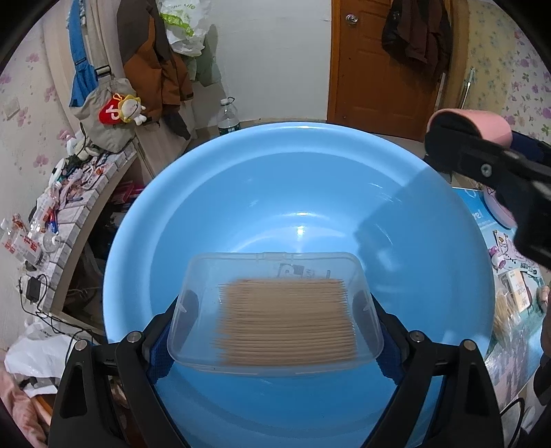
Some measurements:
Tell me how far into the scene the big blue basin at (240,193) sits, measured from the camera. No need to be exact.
189 millimeters

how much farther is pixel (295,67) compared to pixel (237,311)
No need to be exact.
972 millimeters

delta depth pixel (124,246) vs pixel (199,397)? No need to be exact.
27 millimeters

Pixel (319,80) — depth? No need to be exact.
1130 millimeters

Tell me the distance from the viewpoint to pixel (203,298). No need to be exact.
91 millimeters

